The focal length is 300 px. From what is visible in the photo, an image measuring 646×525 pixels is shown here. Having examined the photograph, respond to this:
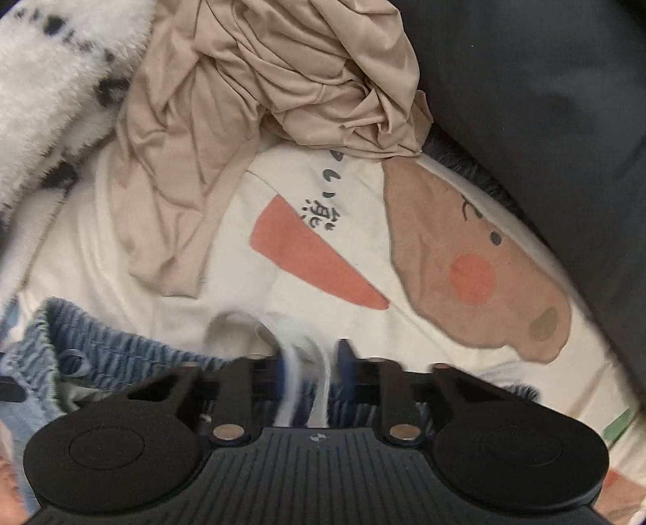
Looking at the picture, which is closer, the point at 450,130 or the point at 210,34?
the point at 210,34

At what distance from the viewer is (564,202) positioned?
161 millimetres

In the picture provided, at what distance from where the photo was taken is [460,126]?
0.184 metres

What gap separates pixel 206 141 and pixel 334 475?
176 mm

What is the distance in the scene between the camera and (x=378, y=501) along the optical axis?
0.039m

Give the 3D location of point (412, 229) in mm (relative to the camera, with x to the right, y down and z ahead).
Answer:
(52, -26, 168)

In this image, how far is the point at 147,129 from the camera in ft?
0.442

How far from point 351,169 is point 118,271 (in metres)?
0.145

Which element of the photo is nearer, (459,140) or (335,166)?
(335,166)

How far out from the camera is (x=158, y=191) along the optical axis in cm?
15.0

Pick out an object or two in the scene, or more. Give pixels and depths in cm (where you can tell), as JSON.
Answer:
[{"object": "white drawstring", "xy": [303, 355]}, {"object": "jeans", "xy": [101, 351], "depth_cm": 11.8}, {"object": "crumpled beige garment", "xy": [226, 100], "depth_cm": 14.8}]

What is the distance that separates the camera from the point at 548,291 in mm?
175

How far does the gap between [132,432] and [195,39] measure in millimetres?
174

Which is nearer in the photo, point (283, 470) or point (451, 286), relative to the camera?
point (283, 470)

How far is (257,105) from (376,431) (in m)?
0.173

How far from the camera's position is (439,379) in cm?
7.9

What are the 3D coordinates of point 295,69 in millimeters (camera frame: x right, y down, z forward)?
(-16, -122, 147)

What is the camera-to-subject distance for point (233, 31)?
0.389 feet
